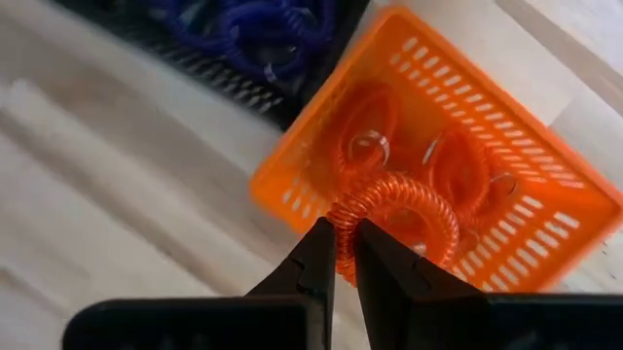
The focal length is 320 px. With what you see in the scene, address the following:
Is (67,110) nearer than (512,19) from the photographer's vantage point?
No

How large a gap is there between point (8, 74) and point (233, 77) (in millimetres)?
163

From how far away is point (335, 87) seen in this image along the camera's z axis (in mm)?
147

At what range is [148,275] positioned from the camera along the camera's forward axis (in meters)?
0.23

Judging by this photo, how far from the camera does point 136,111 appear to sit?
212mm

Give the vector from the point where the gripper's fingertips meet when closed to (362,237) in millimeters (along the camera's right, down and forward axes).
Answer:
(3, -1, -21)

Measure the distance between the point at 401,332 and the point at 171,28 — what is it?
19.7 cm

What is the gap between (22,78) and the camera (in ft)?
0.70

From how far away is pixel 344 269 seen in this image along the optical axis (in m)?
0.11

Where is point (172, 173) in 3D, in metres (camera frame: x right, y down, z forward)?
(-0.099, -0.002, 0.219)

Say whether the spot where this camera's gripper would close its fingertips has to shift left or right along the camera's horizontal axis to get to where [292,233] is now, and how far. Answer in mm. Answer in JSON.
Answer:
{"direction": "left", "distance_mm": 26}

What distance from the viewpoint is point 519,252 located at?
18.1 centimetres

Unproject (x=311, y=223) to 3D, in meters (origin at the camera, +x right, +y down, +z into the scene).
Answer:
(-0.002, 0.026, 0.173)

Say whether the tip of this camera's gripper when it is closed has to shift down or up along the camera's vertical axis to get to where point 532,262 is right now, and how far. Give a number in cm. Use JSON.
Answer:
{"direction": "down", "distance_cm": 2.9}

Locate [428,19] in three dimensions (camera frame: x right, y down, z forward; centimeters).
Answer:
(7.0, -9.6, 19.2)

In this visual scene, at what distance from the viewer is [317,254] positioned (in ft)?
0.25

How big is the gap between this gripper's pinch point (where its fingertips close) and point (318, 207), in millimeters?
83

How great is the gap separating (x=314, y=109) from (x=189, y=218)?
0.434ft

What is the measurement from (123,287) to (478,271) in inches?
9.85

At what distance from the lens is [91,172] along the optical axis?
22.2 cm

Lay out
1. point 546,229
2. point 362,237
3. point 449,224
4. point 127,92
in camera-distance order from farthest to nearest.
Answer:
point 127,92, point 546,229, point 449,224, point 362,237

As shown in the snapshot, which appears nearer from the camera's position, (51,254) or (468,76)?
(468,76)

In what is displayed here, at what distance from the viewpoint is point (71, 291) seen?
23.9cm

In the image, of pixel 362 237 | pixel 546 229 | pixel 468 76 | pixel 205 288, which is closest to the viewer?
pixel 362 237

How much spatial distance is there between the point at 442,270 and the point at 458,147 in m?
0.14

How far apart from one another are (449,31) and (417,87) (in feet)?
0.14
